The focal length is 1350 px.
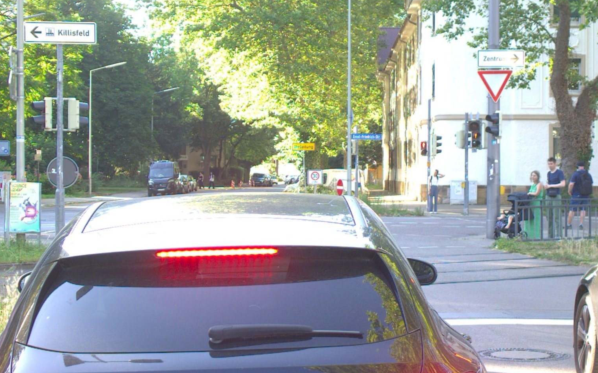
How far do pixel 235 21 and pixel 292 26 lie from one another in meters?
4.58

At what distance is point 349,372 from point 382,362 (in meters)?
0.10

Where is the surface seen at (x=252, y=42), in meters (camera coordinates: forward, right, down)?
(62.72, -2.17, -6.64)

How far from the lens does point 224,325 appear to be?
3.87 meters

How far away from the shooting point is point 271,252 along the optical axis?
13.7 ft

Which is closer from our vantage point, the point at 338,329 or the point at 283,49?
the point at 338,329

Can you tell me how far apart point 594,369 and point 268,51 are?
57424 millimetres

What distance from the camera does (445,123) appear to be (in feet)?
199

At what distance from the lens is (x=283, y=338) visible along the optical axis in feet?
12.6

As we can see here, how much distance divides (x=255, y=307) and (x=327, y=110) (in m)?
59.2

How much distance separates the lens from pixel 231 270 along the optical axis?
4.09m

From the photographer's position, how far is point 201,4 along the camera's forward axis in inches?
2589

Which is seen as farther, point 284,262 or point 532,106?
point 532,106

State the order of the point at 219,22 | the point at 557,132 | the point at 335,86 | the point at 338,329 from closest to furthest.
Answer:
the point at 338,329 < the point at 557,132 < the point at 335,86 < the point at 219,22

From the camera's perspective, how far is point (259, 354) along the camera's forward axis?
373cm

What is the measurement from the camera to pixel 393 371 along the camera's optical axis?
383 centimetres

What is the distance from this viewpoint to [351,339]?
12.7ft

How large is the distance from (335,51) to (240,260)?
5797 cm

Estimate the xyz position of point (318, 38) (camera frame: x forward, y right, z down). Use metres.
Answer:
(61.87, 0.91, -6.71)

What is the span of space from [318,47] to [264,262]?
62640 millimetres

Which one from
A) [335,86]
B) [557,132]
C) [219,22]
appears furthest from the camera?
[219,22]

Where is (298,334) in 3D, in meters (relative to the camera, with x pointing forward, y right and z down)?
(3.84, 0.00, 0.42)

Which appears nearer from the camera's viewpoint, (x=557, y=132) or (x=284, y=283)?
(x=284, y=283)
